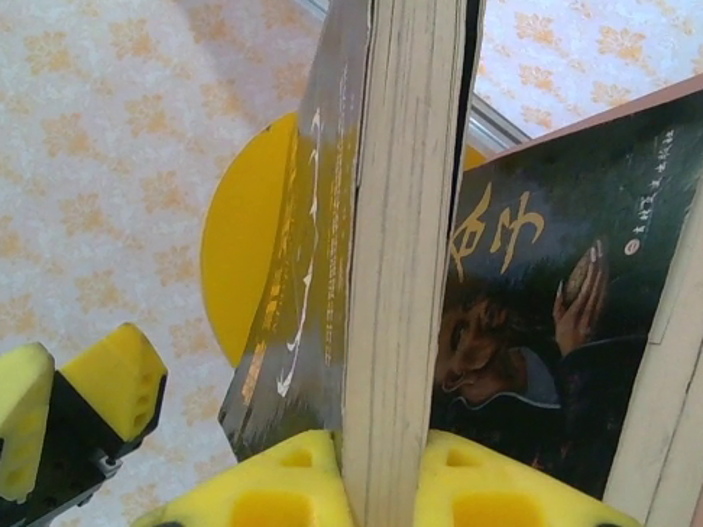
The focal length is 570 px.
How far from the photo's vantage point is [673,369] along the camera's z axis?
5.43 inches

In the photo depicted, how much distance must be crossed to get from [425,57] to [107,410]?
0.293 metres

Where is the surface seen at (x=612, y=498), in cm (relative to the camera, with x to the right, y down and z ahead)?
(6.1, 5.5, 12.9)

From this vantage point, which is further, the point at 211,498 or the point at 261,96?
the point at 261,96

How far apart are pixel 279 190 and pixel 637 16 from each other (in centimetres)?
39.5

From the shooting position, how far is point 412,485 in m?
0.078

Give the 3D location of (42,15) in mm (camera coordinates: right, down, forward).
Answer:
(-360, -290, 671)

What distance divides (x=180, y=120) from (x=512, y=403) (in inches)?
25.50

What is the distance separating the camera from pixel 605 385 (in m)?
0.143

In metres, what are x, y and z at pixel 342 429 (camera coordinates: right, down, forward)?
(-0.001, 0.023, 0.078)

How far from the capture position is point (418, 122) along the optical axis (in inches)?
3.07

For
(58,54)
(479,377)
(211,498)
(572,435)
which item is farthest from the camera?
(58,54)

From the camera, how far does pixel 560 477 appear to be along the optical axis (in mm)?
144

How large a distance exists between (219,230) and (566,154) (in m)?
0.184

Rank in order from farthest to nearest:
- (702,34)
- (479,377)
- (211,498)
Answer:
(702,34), (479,377), (211,498)

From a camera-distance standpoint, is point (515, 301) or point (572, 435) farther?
point (515, 301)

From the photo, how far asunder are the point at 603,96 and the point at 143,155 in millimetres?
560

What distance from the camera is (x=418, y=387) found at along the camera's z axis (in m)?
0.078

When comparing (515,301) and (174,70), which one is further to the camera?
(174,70)

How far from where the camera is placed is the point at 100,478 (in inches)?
12.08

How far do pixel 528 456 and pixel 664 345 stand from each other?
49mm

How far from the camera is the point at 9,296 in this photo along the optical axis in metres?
0.684

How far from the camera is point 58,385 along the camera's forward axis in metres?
0.324
